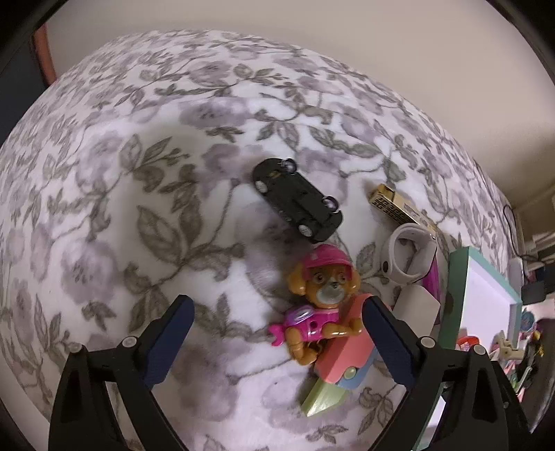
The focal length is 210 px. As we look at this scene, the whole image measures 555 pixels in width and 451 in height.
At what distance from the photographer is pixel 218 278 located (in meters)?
0.145

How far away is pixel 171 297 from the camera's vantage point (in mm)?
134

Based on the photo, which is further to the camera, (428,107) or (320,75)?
(428,107)

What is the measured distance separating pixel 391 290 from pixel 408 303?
0.026 m

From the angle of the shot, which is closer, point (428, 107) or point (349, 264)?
point (349, 264)

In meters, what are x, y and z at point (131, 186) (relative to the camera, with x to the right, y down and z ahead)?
(-0.127, -0.045, 0.152)

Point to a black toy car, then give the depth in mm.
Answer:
(298, 200), 146 mm

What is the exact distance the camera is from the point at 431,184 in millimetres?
223

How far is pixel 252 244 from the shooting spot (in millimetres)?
157

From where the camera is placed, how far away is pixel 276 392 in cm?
12.6

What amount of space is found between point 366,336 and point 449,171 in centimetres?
30.4

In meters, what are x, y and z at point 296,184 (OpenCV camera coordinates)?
(0.015, -0.040, 0.153)

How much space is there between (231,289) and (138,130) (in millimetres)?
189

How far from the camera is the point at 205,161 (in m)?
0.172

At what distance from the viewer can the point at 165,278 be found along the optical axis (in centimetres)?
13.7

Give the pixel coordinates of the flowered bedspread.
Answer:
(121,173)

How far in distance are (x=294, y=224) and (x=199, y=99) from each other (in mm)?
170

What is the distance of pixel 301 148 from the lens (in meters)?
0.194

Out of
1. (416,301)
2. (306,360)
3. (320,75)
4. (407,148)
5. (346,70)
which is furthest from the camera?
(346,70)
